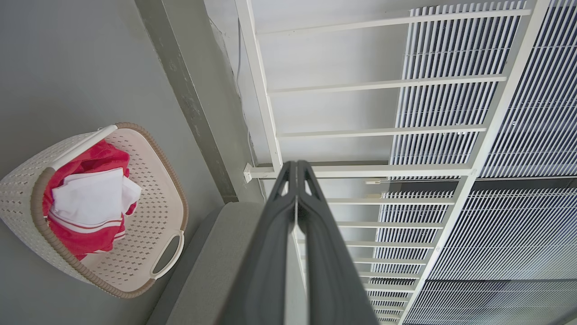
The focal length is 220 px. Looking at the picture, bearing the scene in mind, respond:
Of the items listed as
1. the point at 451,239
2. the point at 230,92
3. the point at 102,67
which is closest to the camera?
the point at 102,67

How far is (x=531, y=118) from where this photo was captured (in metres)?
0.862

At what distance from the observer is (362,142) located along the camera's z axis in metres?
1.114

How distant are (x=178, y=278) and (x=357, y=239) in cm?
108.0

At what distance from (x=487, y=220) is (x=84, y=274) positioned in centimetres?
161.0

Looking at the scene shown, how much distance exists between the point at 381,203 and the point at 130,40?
1153mm

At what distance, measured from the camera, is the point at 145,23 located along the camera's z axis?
0.576 meters

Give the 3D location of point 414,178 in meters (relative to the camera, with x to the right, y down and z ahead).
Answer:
(0.606, 0.111, 1.041)

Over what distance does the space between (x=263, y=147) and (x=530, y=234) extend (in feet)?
5.104

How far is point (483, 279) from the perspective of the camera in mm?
1400

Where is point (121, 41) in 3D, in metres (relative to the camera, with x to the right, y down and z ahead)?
(-0.396, -0.273, 0.512)

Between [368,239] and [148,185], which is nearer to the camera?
[148,185]

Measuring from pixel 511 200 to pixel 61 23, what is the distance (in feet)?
5.717

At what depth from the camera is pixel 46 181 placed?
0.248 m

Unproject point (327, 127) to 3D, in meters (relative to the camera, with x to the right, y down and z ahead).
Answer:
(0.205, -0.143, 1.134)

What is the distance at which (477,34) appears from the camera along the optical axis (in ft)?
2.284

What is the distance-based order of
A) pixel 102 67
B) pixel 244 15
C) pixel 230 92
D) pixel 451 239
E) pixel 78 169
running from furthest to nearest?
1. pixel 451 239
2. pixel 230 92
3. pixel 244 15
4. pixel 102 67
5. pixel 78 169

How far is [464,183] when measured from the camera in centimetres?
92.4

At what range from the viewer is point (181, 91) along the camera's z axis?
687 millimetres

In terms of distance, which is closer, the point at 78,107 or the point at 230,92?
the point at 78,107

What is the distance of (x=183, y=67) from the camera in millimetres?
644

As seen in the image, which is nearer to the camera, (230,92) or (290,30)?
(290,30)

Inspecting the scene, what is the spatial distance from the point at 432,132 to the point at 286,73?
2.128 ft
